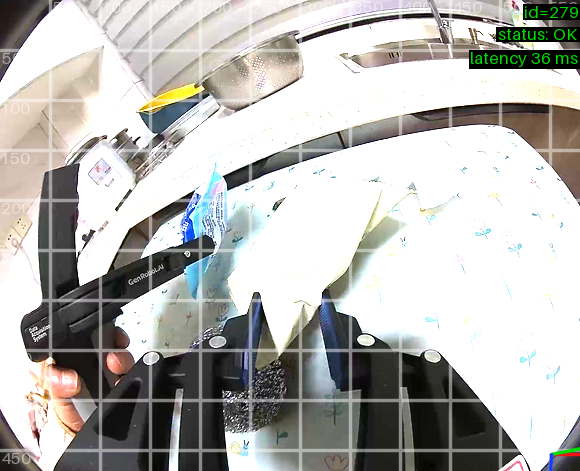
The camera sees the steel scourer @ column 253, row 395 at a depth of 11 centimetres.
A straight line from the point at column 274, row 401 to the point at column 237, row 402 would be 2 centimetres long.
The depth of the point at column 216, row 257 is 26 centimetres.
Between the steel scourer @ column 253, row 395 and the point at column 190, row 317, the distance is 14 centimetres.
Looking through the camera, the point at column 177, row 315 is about 23 centimetres away.
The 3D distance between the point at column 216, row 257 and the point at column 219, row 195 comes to 8 centimetres.
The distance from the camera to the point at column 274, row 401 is 11 centimetres.
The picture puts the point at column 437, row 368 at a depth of 6 centimetres.
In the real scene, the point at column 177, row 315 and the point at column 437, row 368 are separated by 26 centimetres, point to point.
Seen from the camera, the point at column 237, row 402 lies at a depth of 10 centimetres.
